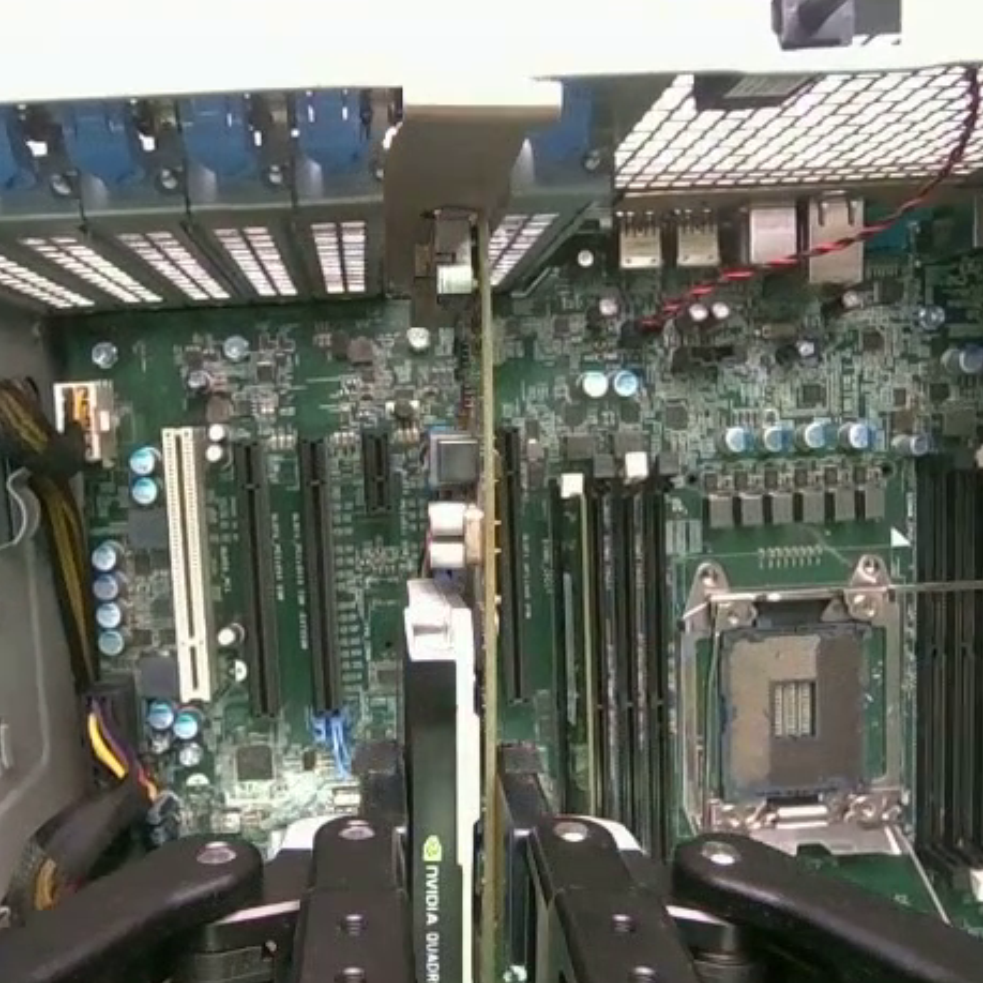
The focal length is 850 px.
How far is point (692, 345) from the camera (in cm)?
27.5
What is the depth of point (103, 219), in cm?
16.5
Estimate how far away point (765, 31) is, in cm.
12.3
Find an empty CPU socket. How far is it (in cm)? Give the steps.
Location: (799, 703)
Edge pixels: (795, 628), (795, 795)
Size in pixels = 795 - 628 = 167 px
True size ≈ 5.8 cm
Distance from the camera = focal length × true size / size in pixels = 850 × 5.8 / 167 = 29.5 cm
